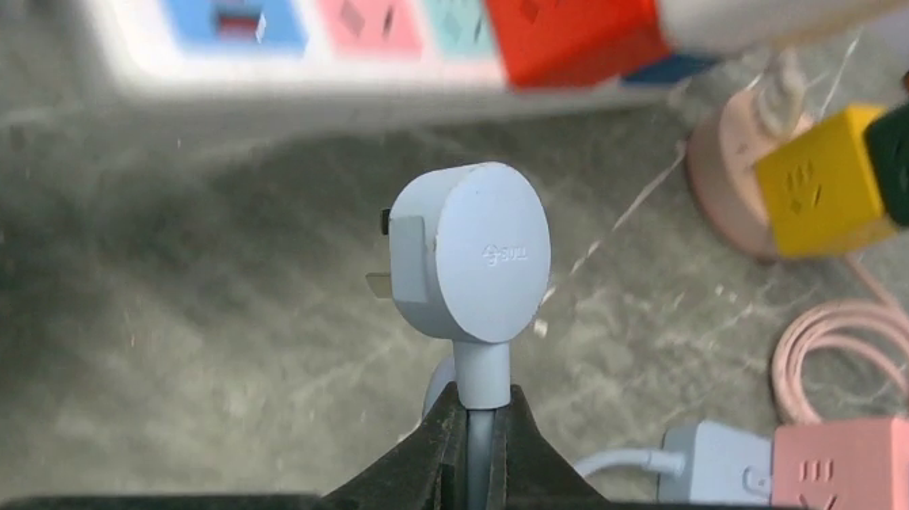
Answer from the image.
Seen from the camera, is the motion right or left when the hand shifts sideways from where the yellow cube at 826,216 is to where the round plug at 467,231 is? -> Left
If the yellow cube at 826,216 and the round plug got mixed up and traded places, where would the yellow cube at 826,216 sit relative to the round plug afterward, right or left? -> Left
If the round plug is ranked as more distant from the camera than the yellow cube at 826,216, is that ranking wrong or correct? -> Wrong
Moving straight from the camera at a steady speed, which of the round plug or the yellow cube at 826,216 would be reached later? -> The yellow cube
